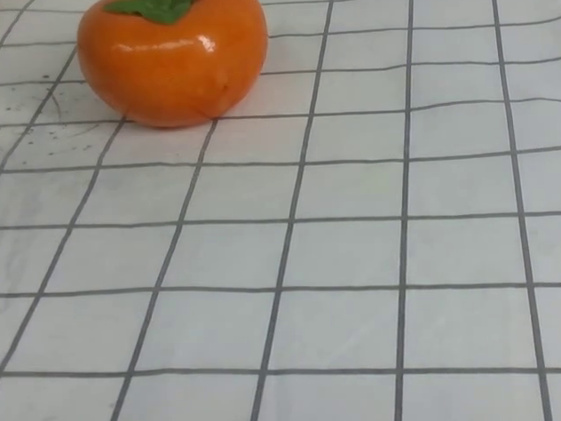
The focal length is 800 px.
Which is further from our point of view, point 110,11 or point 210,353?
point 110,11

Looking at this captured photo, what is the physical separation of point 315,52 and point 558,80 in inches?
5.21

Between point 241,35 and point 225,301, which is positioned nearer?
point 225,301

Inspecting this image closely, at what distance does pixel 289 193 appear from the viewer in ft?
1.17

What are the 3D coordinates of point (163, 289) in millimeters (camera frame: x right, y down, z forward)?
(-46, 31, 322)

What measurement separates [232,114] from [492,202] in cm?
14.6

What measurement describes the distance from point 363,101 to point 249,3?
71 millimetres

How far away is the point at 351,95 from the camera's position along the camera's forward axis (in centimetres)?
41.0

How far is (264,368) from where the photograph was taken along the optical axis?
0.928 feet

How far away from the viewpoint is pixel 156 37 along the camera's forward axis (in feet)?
1.21

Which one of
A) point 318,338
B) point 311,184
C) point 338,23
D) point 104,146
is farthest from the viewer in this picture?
point 338,23

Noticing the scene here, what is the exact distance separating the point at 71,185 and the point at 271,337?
0.468 feet

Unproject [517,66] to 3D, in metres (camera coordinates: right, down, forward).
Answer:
(0.121, -0.074, 0.408)

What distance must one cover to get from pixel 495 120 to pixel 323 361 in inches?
6.28

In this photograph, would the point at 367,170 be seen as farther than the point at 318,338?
Yes

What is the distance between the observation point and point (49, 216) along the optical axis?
0.37 m

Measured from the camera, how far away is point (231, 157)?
15.09 inches

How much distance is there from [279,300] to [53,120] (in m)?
0.19

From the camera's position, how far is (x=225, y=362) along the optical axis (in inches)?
11.34

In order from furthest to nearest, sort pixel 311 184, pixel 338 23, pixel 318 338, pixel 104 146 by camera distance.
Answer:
pixel 338 23 > pixel 104 146 > pixel 311 184 > pixel 318 338

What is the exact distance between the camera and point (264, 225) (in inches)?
13.49

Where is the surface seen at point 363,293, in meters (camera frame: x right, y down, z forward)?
(0.031, 0.031, 0.303)

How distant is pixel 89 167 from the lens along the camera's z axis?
0.39 m
